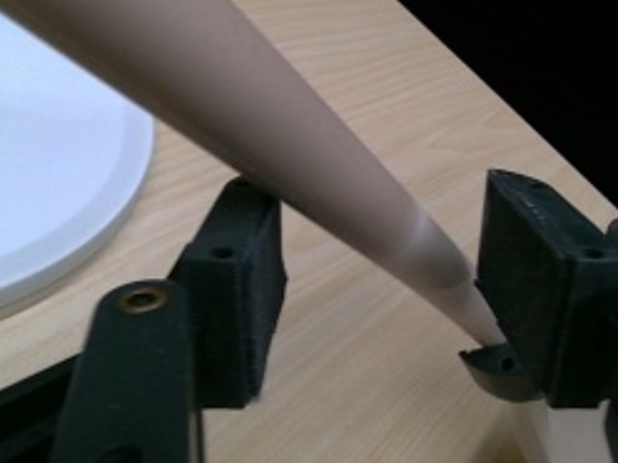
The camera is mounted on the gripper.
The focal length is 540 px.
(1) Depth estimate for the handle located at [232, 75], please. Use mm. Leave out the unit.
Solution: 73
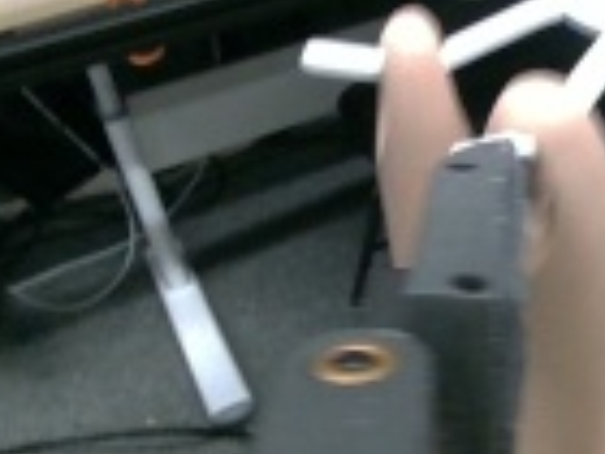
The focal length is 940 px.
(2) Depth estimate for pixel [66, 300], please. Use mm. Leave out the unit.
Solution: 1940
